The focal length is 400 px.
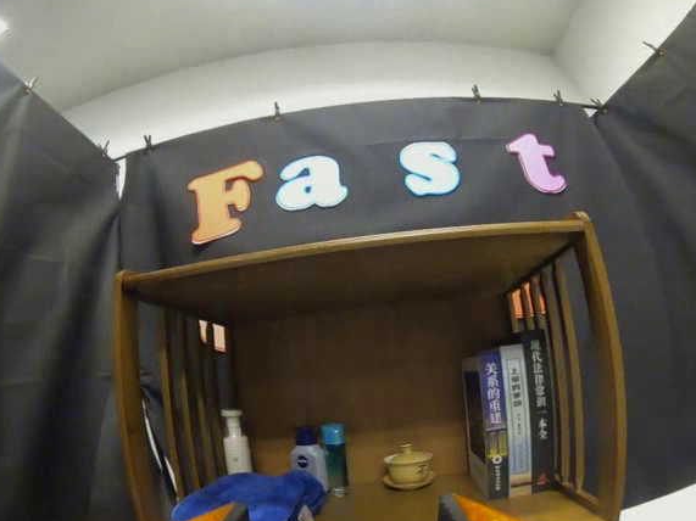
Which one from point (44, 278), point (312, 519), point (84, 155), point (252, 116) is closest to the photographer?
point (312, 519)

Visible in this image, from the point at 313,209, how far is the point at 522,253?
92.6cm

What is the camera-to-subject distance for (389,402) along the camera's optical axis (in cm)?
70.2

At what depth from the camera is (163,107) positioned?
66.86 inches

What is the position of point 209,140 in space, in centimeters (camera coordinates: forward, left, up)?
(153.4, 56.1, 60.0)

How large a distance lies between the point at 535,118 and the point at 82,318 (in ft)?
5.994

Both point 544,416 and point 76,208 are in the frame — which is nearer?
point 544,416

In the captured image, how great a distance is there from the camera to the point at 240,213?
1.369m

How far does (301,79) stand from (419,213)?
0.980 m

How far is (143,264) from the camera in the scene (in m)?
1.326

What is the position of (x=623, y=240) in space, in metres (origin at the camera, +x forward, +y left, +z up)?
(1.169, -0.956, 0.142)

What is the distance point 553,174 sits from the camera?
4.262 ft

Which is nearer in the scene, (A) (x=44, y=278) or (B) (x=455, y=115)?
(A) (x=44, y=278)

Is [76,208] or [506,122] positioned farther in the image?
[506,122]

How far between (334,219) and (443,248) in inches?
34.64

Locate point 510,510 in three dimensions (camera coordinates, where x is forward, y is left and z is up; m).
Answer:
(0.398, -0.224, -0.368)

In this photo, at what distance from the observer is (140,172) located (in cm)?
150.9

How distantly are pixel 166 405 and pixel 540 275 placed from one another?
59.9cm

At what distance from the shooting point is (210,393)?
61.4cm

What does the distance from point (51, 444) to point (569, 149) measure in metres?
2.024

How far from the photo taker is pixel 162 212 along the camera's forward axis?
1423 millimetres

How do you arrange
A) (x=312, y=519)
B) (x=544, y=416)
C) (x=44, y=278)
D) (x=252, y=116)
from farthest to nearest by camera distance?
(x=252, y=116)
(x=44, y=278)
(x=544, y=416)
(x=312, y=519)

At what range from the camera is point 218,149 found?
150.5cm
